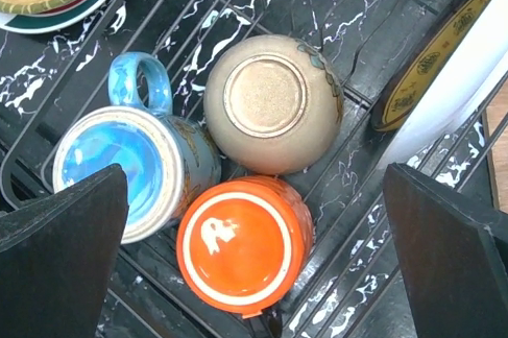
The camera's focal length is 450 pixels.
Counting the orange mug seen at (244, 242) and the blue mug seen at (130, 135), how many lie further right in the image than the blue mug seen at (130, 135): none or one? Answer in JSON. Answer: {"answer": "one"}
Viewing this image upside down (turned, not mirrored), which side of the orange mug seen at (244, 242) is the blue mug seen at (130, 135) on, right or left? Answer in JSON. Answer: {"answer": "right"}
